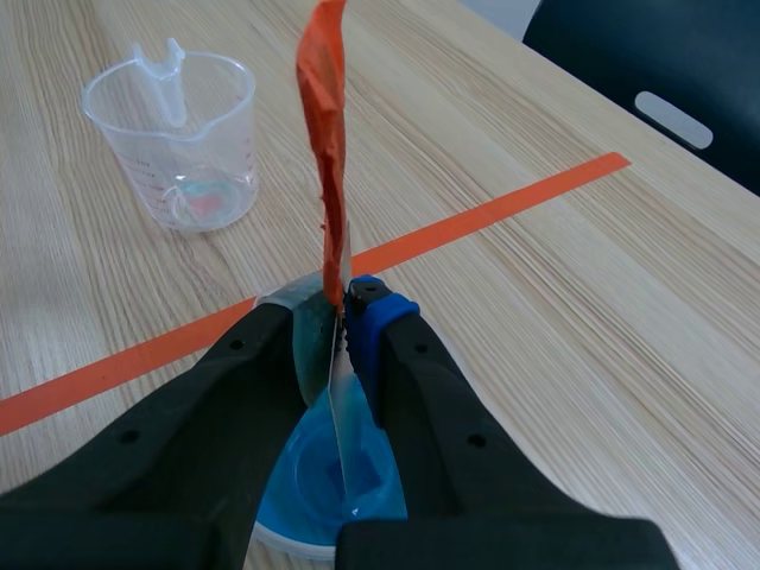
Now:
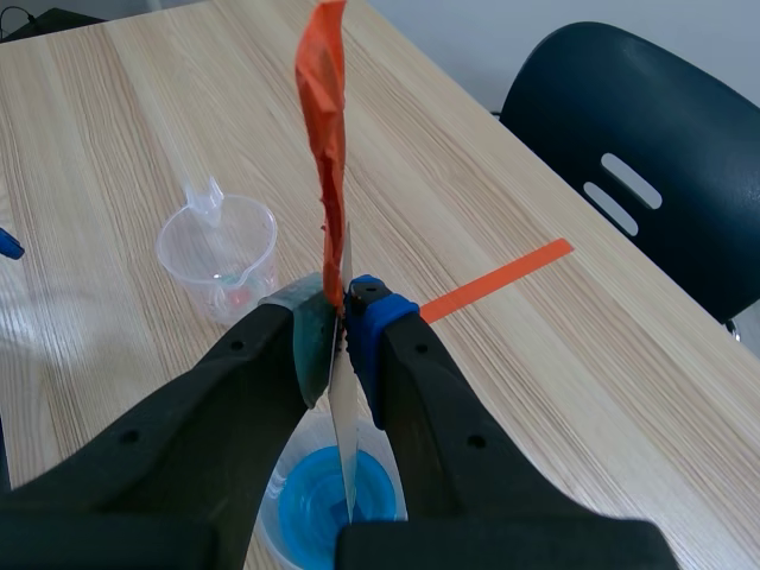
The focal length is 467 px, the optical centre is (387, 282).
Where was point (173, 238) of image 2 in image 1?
[111, 95]
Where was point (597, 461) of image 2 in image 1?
[709, 405]
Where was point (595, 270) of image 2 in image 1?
[661, 184]
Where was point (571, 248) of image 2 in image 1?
[628, 162]
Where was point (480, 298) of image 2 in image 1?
[521, 211]
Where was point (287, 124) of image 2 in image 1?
[275, 38]
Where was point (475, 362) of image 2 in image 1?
[523, 282]
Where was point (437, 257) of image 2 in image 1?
[462, 167]
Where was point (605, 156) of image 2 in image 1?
[639, 97]
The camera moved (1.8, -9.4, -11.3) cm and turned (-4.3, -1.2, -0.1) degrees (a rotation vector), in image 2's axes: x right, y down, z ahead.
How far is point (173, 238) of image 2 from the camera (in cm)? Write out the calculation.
Same point in image 1: (111, 95)
Lens distortion: small
With the camera's turn undone = (111, 95) rotated by (4.3, 1.2, 0.1) degrees = (115, 55)
Parallax in y = 55 - 238 = -183 px
Pixels from centre = 55 - 282 = -227 px
Depth = (focal length * move down - pixels from centre * move ahead) / parallax = (467 * (-9.4) - (-227) * (-11.3)) / (-183) = (-4389.8 - 2565.1) / (-183) = -6954.9 / (-183) = 38.0 cm
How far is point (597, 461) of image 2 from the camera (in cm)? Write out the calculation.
Same point in image 1: (709, 405)
Lens distortion: small
With the camera's turn undone = (709, 405) rotated by (4.3, 1.2, 0.1) degrees = (718, 370)
Parallax in x = 718 - 597 = 121 px
Pixels from centre = 718 - 387 = 331 px
Depth = (focal length * move right - pixels from centre * move ahead) / parallax = (467 * 1.8 - 331 * (-11.3)) / 121 = (840.6 - (-3740.3)) / 121 = 4580.9 / 121 = 37.9 cm
